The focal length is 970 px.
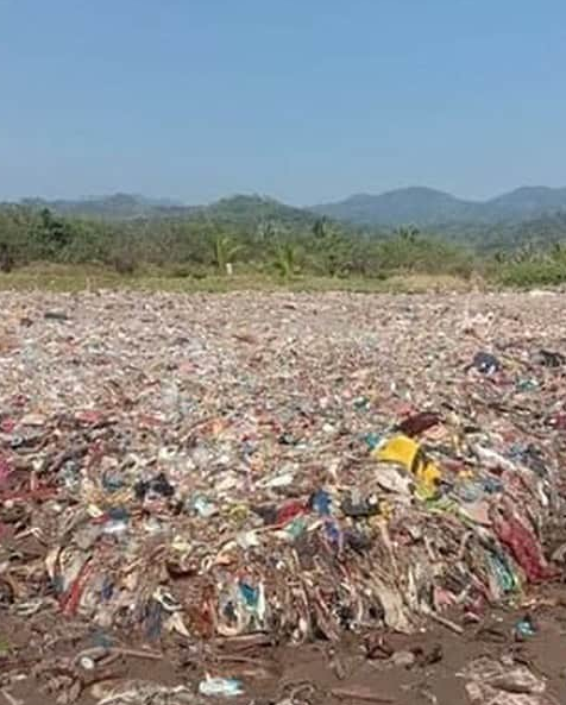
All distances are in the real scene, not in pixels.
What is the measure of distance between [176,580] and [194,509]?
754mm

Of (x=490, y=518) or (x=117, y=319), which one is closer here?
(x=490, y=518)

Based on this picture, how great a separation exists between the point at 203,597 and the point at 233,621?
7.8 inches

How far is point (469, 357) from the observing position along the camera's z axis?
1107 cm

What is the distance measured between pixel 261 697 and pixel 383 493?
171cm

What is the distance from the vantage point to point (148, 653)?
4.40 metres

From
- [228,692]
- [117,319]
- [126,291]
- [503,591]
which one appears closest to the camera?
[228,692]

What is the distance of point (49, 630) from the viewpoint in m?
4.69

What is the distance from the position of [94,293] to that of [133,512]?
14332 mm

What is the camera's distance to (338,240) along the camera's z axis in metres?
38.8

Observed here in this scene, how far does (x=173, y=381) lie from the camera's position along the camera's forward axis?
30.6ft

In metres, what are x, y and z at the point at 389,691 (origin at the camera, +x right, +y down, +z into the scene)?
(0.45, 1.44, 4.08)

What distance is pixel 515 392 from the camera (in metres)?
9.42

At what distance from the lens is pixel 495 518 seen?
5.46 meters

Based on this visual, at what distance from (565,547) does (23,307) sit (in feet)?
38.5

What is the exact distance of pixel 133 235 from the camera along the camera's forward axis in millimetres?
38460

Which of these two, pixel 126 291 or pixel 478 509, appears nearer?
pixel 478 509

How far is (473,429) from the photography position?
6956 mm

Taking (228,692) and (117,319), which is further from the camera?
(117,319)

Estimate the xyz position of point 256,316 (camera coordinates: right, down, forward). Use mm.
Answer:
(-426, -569, 15523)

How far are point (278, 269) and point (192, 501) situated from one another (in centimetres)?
2309

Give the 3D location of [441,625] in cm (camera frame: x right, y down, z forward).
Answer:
(78, 134, 469)

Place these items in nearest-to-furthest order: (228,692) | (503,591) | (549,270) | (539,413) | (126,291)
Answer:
(228,692)
(503,591)
(539,413)
(126,291)
(549,270)
